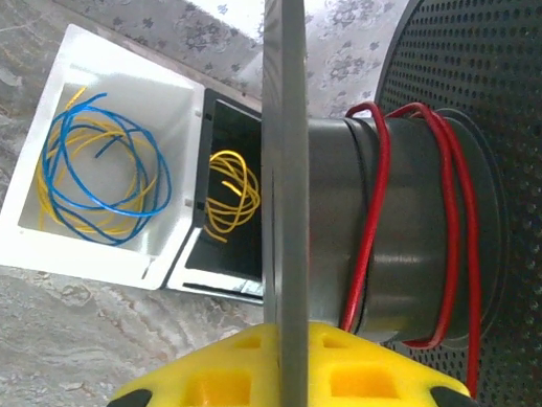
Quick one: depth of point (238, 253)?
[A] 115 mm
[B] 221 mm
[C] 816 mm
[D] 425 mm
[D] 425 mm
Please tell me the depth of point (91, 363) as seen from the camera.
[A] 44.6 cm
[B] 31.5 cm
[B] 31.5 cm
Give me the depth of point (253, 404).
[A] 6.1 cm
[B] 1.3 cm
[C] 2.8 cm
[A] 6.1 cm
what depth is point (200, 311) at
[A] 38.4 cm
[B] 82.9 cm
[A] 38.4 cm
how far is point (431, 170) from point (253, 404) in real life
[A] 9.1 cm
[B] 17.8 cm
[A] 9.1 cm
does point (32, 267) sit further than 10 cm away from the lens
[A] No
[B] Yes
[B] Yes
